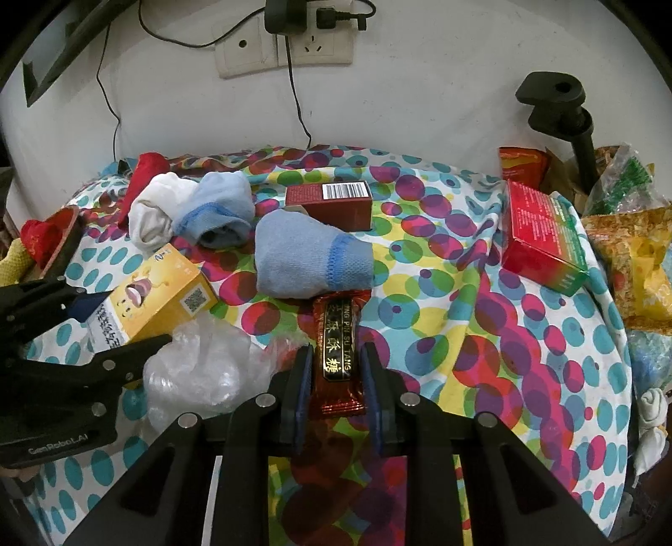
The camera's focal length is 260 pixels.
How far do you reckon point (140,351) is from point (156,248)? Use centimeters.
The actual distance between point (140,351) and point (156,248) is close to 12.4 centimeters.
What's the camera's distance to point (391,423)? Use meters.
Point (391,423) is at a depth of 0.070 meters.
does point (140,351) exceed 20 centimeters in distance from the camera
no
